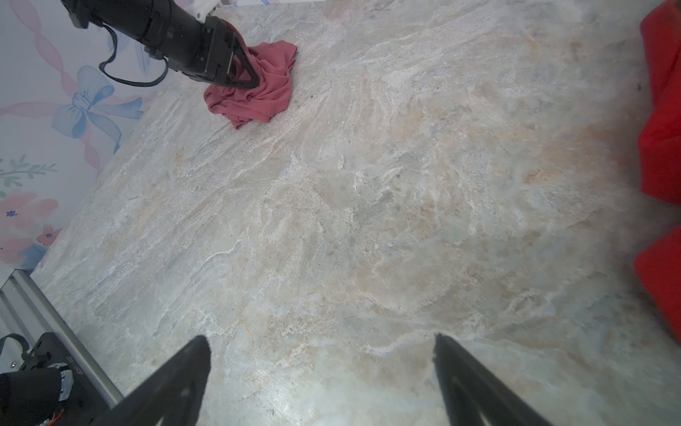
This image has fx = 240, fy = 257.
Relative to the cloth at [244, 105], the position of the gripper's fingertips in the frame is lower.
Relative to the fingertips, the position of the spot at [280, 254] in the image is higher.
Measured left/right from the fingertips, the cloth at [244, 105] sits 13 centimeters to the left.
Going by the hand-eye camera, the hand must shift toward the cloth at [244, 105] up.
